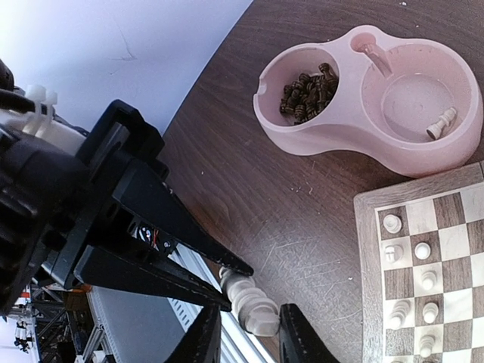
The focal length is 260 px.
What is the distance that the fingertips are from the wooden chessboard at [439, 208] (meters)? Tell me briefly.
The fingertips are 0.212 metres from the wooden chessboard.
Compared with the jaws, is the pink double-bowl dish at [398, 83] on the left or the right? Tell me briefly.
From what I can see, right.
Would the pink double-bowl dish remain out ahead of the end effector after it moves 0.1 metres forward? (Y/N)
Y
